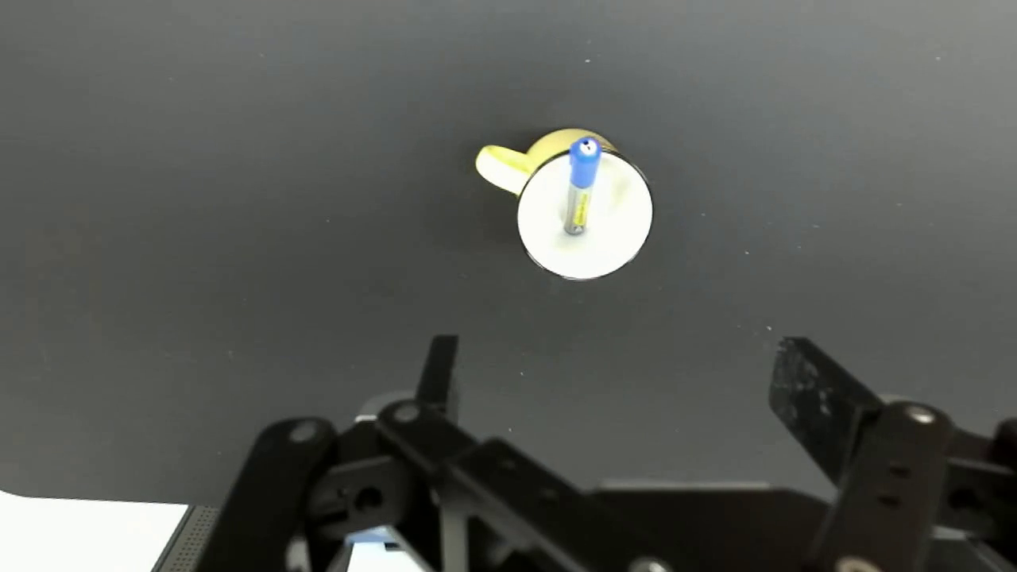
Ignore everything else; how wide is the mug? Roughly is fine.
3 in
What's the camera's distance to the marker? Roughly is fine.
15 in
